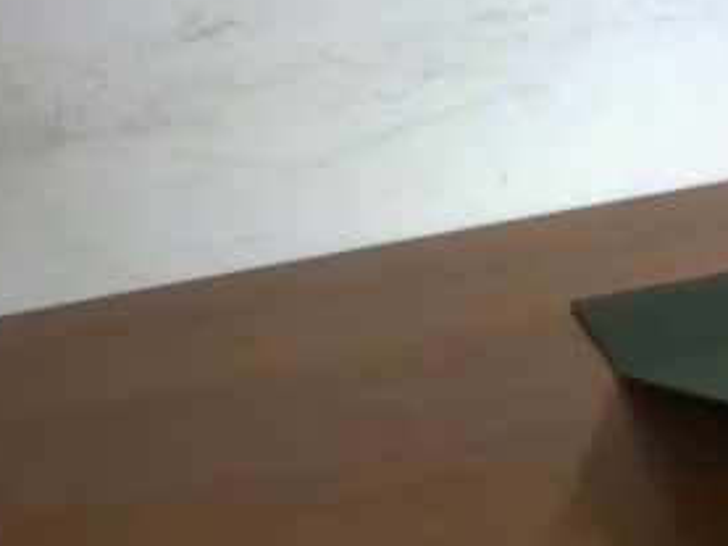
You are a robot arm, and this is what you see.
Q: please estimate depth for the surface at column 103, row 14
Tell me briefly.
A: Estimated at 55.5 cm.
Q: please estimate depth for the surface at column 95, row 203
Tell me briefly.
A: Estimated at 60.2 cm.
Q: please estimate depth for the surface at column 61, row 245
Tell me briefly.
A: Estimated at 61.0 cm.
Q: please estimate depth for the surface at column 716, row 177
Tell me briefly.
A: Estimated at 64.7 cm.
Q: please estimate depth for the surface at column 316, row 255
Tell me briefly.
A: Estimated at 63.7 cm.
